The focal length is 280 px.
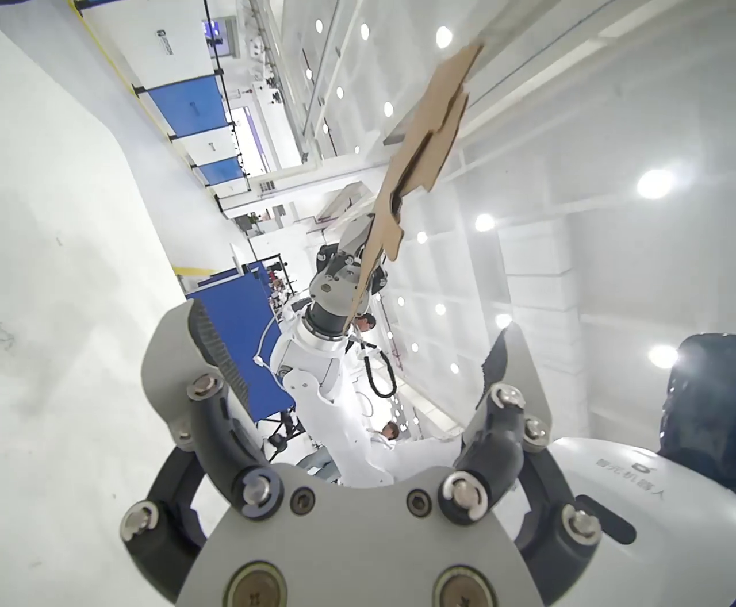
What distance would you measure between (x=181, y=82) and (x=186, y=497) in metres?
4.865

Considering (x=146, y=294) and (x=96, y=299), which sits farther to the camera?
(x=146, y=294)

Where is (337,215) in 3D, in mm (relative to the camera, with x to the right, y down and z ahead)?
(-598, -2683, 7744)

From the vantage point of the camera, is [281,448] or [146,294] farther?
[281,448]

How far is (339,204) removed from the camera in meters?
7.662

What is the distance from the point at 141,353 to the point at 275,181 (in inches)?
257.44

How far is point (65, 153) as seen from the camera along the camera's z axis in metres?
0.296

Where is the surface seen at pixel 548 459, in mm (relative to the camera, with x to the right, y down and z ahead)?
(54, 42, 76)

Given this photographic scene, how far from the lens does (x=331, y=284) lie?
31.2cm

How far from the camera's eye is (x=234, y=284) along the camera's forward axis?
1.069 meters

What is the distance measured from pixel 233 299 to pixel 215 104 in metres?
4.372

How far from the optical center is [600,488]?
300 mm

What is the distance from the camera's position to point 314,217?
293.81 inches

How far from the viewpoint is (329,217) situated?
7.631m

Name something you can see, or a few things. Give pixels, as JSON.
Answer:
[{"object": "carton", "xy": [422, 150]}]

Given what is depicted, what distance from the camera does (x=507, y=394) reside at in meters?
0.083

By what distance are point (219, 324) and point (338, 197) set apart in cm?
726.2

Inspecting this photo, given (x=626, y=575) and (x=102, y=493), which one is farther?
(x=626, y=575)
